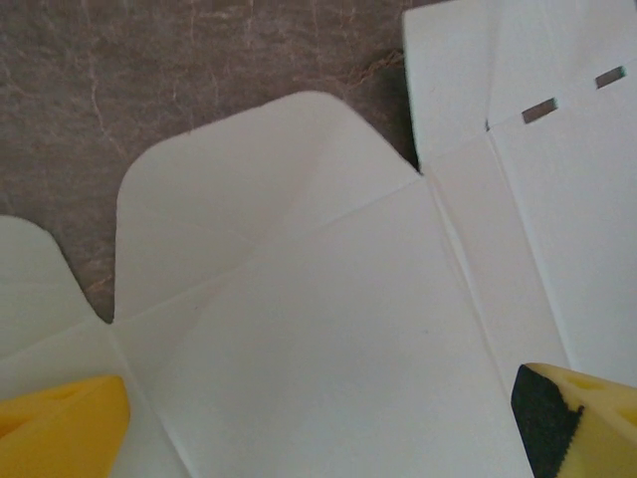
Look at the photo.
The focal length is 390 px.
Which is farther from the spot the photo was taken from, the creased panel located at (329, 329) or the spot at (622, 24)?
Farther: the spot at (622, 24)

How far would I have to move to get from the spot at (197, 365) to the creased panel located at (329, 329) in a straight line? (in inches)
Roughly 1.6 in.

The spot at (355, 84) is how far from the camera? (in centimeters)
Roughly 12.5 cm from the viewpoint.

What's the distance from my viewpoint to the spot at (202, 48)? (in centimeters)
It's 10.8 cm away.

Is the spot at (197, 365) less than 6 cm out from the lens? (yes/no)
no

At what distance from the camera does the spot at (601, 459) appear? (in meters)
It's 0.064 m away.

